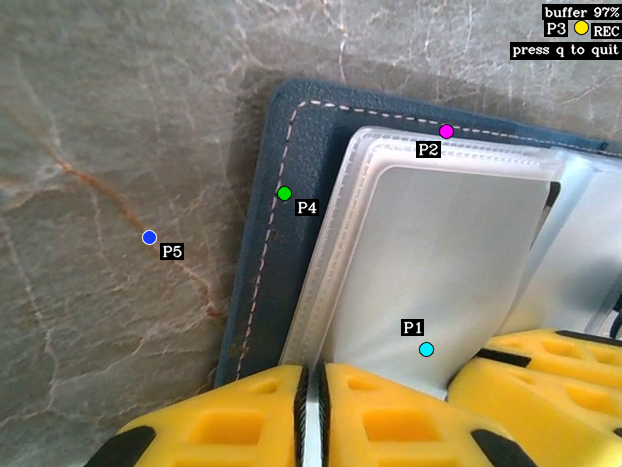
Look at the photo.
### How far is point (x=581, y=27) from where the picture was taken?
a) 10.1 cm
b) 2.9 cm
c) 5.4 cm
a

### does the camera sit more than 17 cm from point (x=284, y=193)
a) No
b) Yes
a

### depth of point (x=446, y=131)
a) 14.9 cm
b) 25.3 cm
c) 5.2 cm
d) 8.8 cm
d

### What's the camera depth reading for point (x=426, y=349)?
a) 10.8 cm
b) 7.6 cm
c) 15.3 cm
a

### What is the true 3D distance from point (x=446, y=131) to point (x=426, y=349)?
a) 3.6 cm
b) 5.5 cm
b

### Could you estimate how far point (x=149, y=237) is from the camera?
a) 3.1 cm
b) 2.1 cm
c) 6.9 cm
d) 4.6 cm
c

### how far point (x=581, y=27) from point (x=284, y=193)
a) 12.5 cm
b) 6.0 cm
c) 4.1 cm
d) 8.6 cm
d

